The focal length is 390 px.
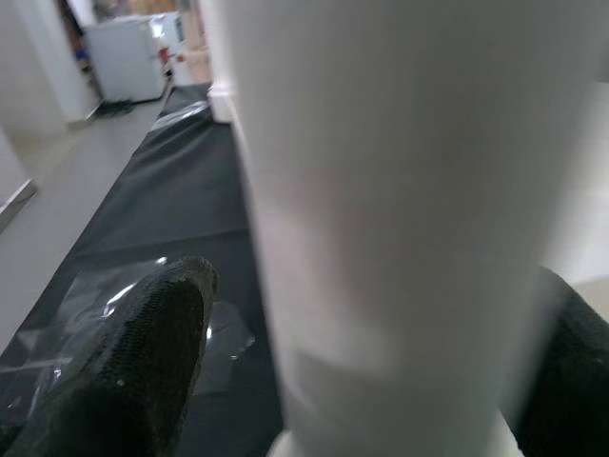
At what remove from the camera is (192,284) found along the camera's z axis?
0.085m

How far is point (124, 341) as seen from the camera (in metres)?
0.064

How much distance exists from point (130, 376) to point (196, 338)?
0.023 metres

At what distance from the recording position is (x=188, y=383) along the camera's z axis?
0.078m

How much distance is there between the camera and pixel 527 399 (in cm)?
7.4

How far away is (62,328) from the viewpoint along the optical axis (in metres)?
0.240

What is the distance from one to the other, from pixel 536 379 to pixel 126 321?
0.076 meters

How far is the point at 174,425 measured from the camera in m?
0.071

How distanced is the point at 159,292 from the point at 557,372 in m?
0.074

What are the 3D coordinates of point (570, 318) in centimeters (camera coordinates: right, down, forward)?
(4.8, 1.6, 7.0)

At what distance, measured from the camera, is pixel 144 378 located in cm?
6.2

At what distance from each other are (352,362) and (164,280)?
0.137 ft

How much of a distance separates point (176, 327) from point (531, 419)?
6.9 cm

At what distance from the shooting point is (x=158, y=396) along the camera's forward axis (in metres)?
0.065

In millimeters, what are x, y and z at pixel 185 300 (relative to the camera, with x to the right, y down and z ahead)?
(-25, 14, 80)

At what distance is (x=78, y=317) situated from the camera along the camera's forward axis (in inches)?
9.80

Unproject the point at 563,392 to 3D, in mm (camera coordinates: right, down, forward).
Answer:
(44, 28, 67)
